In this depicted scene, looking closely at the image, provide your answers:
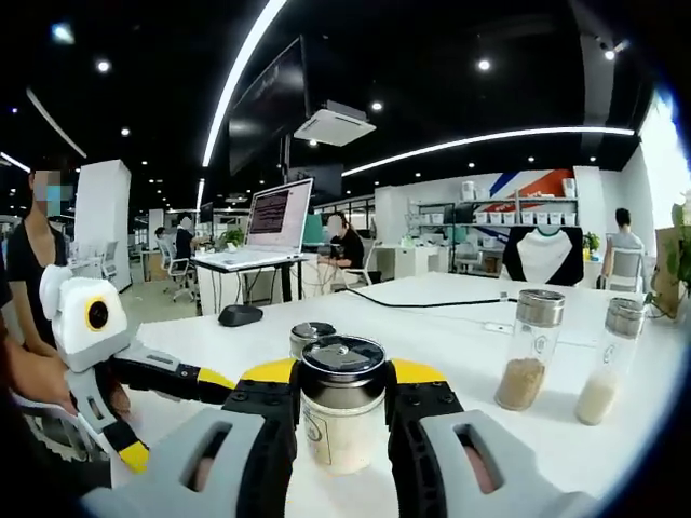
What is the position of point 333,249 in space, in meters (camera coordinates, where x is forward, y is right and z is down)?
(2.511, -0.114, -0.097)

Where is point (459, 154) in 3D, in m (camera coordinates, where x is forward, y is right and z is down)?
(4.285, 2.617, -2.345)

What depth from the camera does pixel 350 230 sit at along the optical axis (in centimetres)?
244.3

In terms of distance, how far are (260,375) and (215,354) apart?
279 mm

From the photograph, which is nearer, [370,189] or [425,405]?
[425,405]

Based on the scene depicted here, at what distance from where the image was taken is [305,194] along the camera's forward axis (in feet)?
2.262

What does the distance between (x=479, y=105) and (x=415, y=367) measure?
3.756 metres

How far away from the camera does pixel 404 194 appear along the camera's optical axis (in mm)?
5536

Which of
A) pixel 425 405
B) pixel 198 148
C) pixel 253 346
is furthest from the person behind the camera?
pixel 198 148

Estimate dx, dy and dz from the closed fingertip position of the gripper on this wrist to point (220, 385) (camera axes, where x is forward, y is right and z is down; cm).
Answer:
(2.2, -11.5, 5.2)

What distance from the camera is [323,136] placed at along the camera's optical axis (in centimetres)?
312.7

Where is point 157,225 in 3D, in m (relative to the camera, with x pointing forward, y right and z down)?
(4.826, -5.288, -0.956)

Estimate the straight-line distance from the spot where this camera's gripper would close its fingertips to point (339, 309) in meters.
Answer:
0.428

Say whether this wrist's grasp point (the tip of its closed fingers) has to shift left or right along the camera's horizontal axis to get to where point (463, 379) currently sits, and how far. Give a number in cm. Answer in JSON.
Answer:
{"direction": "right", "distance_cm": 13.9}

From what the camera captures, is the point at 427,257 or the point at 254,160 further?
the point at 427,257

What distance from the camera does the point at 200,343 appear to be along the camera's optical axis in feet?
1.030

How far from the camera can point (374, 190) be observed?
5.754 meters

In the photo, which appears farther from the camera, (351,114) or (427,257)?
(427,257)

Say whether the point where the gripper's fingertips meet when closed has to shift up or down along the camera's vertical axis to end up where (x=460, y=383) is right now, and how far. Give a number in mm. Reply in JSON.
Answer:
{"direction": "down", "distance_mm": 97}

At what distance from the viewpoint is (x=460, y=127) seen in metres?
3.098

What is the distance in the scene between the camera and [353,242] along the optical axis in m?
2.449

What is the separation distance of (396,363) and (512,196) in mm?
5361

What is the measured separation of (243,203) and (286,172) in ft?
18.228

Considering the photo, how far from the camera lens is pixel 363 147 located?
4.281 metres

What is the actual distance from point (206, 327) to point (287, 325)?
6.72 inches

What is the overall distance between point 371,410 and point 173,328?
44.6 cm

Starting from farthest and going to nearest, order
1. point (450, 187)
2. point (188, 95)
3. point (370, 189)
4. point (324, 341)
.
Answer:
point (370, 189), point (450, 187), point (188, 95), point (324, 341)
